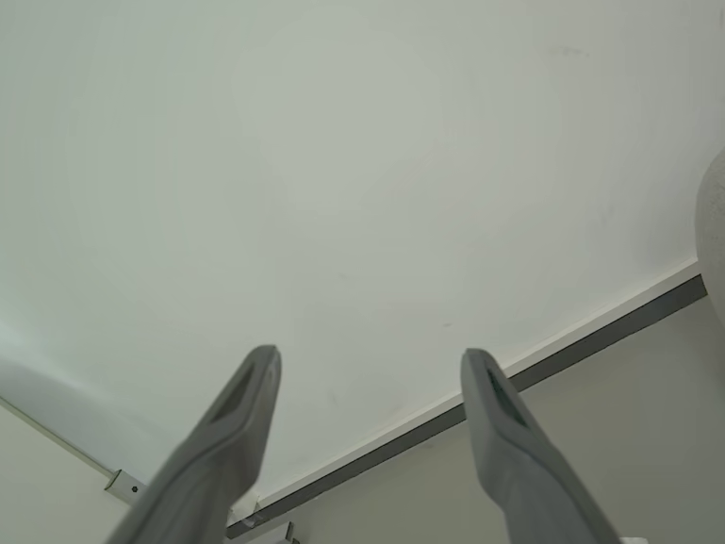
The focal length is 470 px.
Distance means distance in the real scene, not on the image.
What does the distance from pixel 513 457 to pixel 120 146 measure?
0.78 metres

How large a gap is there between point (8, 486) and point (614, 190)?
3.509 feet

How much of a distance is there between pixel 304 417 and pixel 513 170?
0.61 m

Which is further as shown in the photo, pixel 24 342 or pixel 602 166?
pixel 24 342

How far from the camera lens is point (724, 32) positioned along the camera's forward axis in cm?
55.7

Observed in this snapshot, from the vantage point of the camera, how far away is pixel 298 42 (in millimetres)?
625

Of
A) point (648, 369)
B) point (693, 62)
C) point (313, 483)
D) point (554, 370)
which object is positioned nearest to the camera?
point (693, 62)

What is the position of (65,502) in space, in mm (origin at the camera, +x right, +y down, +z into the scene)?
(-540, 415, 784)

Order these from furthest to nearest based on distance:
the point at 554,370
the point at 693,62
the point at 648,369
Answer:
the point at 554,370, the point at 648,369, the point at 693,62

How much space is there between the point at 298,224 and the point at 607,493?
0.59 m

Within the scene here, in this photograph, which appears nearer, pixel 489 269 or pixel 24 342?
pixel 489 269

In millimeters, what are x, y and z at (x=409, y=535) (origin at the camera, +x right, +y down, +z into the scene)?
(79, 461, 752)

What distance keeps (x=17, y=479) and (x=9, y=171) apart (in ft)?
1.70

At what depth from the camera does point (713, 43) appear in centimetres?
56.4

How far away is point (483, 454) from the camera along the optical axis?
0.277 feet

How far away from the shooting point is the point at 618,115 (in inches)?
24.14

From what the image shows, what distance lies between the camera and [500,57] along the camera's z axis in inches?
23.74

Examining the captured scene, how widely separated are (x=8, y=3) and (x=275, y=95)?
0.37m

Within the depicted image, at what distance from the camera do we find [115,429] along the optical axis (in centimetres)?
101.6

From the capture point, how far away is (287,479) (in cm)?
103.0

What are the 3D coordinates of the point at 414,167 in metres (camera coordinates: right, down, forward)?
(0.071, -0.147, 0.676)

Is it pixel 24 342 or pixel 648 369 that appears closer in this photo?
pixel 648 369

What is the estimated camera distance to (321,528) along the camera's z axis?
36.74 inches
